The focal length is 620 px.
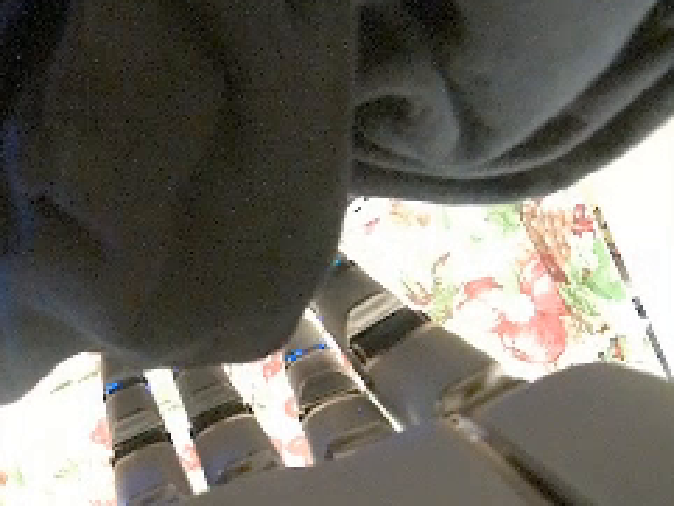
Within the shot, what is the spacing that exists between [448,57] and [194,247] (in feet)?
0.147

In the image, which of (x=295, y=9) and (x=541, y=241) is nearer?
(x=295, y=9)

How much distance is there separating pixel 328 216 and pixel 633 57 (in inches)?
2.37

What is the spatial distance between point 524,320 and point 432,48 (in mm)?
774

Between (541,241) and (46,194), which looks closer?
(46,194)

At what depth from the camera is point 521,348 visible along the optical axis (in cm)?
84.6

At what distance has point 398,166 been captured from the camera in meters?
0.137

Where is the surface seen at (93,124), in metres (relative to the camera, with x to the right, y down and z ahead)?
(-0.029, -0.015, 0.073)

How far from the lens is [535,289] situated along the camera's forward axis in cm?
84.8

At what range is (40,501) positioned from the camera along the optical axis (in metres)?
0.654

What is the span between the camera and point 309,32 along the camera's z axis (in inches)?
3.39

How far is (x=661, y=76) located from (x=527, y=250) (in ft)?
2.405

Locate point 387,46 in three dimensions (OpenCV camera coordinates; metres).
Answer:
(0.006, -0.027, 0.104)

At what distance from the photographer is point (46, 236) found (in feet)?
0.266

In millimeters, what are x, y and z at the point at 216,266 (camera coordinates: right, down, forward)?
(-17, 2, 91)

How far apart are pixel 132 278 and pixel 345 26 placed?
0.133 feet

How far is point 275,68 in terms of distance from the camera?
8.3 cm

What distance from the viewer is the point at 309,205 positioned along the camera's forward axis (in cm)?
9.2

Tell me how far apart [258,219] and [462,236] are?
0.765m

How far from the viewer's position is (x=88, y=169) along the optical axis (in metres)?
0.073
